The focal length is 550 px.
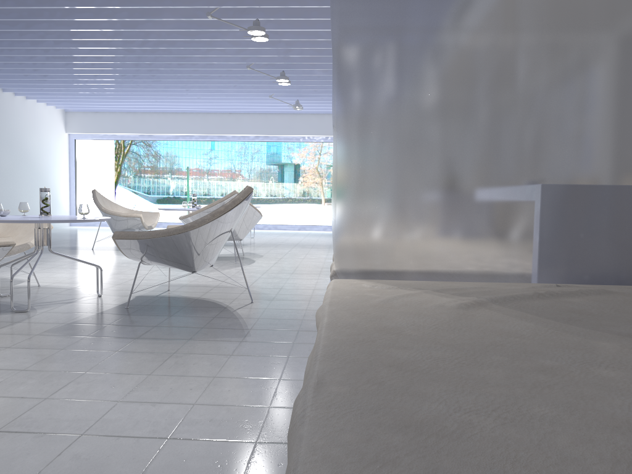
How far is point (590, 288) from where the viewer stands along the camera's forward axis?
174 centimetres

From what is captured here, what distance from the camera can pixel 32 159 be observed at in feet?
34.4

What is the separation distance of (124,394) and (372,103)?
1.36 metres

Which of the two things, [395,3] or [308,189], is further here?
[308,189]

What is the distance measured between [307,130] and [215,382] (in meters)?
9.79

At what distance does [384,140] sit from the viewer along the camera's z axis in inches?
80.6

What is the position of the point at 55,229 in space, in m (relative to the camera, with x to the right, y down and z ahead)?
(-5.06, -0.14, 10.63)

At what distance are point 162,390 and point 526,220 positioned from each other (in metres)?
1.46

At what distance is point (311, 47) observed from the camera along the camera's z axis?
645cm

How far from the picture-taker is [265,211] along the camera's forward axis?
13.4m

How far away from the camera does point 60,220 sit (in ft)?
10.3

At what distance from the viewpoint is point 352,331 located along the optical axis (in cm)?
116

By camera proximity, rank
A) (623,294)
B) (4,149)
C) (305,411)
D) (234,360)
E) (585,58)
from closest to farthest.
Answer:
(305,411)
(623,294)
(585,58)
(234,360)
(4,149)

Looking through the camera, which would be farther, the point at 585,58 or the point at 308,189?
the point at 308,189

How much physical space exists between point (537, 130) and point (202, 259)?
213cm

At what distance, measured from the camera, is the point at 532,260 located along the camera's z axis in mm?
2013

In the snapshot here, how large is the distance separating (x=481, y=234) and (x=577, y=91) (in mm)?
611

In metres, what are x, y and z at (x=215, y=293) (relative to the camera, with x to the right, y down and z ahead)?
(-0.71, 0.40, 3.88)

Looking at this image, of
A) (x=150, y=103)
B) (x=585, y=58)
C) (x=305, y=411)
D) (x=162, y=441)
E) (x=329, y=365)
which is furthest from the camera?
(x=150, y=103)

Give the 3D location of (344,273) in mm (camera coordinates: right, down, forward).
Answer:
(104, 136, 2024)

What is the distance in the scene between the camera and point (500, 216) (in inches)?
80.2

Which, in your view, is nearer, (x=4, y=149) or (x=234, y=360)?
(x=234, y=360)

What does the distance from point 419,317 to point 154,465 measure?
763 millimetres
